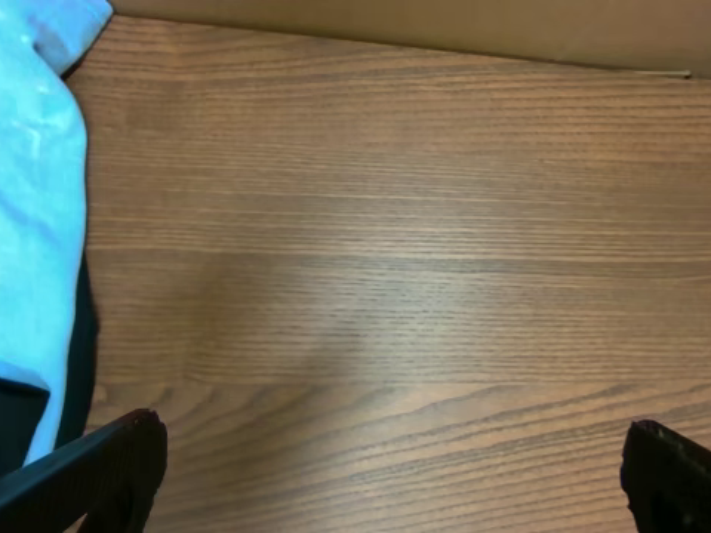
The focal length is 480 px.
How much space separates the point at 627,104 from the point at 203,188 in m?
0.34

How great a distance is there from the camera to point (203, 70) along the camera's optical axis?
0.35m

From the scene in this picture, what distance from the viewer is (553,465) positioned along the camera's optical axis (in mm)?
339

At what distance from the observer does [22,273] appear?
30.4 centimetres

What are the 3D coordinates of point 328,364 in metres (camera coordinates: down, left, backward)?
(0.068, 0.018, -0.336)

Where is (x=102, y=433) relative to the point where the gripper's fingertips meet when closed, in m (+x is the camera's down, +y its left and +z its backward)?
(-0.006, 0.050, 0.011)

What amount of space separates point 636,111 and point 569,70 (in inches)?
2.63

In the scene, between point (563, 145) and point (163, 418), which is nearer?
point (163, 418)

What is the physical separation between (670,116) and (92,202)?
0.45 m

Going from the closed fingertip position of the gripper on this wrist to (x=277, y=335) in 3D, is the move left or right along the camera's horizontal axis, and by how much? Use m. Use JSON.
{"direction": "left", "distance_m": 0.060}

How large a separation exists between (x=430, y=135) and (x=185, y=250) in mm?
195

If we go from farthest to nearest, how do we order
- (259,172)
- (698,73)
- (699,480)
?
(698,73), (259,172), (699,480)

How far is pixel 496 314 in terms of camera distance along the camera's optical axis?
35.0 cm

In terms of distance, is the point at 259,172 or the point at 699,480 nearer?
the point at 699,480

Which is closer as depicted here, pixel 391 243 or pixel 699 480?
pixel 699 480

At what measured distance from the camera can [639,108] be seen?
0.38 meters

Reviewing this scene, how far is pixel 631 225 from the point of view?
0.37 meters

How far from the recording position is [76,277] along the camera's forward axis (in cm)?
31.6

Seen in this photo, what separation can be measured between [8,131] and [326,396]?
256 millimetres

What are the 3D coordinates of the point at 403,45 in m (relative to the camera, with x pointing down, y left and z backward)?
(-0.172, -0.038, -0.370)

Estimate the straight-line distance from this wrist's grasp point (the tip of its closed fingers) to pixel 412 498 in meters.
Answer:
0.27

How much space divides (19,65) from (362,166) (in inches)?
8.58

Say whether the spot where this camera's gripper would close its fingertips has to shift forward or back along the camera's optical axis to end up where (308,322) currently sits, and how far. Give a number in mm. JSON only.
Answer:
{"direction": "forward", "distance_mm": 244}

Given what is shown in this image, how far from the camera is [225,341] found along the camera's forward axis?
1.090ft

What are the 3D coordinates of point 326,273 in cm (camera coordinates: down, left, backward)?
(0.5, 1.9, -34.4)

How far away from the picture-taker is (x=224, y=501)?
1.049ft

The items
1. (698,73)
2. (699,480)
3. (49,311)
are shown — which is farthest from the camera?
(698,73)
